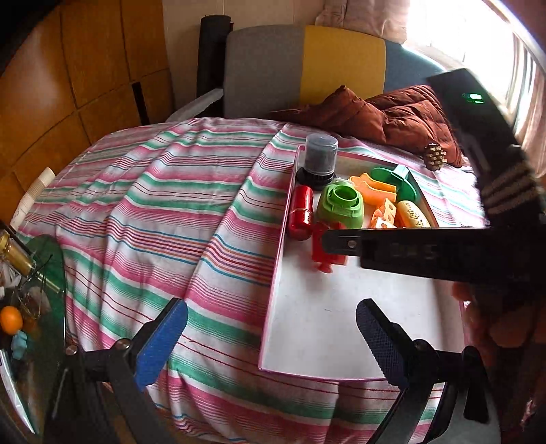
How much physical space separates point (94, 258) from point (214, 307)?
18.9 centimetres

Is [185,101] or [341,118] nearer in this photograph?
[341,118]

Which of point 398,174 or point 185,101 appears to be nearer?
point 398,174

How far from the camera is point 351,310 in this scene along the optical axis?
0.554 feet

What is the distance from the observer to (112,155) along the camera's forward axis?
40.6 centimetres

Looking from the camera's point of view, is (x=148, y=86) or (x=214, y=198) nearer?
(x=214, y=198)

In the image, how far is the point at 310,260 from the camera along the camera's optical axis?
204 millimetres

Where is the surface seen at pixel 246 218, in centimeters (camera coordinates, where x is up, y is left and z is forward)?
(2.3, 2.9, 24.2)

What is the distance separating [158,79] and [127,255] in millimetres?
1296

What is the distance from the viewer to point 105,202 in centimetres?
28.2

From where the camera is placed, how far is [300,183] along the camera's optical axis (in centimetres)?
27.7

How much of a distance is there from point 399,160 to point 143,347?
48.3cm

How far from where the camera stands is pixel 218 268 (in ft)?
0.653

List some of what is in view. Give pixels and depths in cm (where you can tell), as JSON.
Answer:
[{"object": "red cylinder", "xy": [302, 212], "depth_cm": 21.2}, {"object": "pine cone", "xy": [435, 157], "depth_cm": 32.5}, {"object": "red plastic toy", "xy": [327, 252]}, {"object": "chair", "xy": [307, 65], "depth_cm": 67.6}, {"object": "glass side table", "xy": [30, 290]}, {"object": "brown cushion", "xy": [392, 119], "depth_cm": 37.9}]

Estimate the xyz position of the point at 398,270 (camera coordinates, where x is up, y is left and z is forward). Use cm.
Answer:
(-1.3, -5.1, 7.2)

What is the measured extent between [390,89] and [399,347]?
1.051 meters

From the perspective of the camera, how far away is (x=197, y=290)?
175mm

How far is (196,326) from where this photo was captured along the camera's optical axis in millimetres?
161
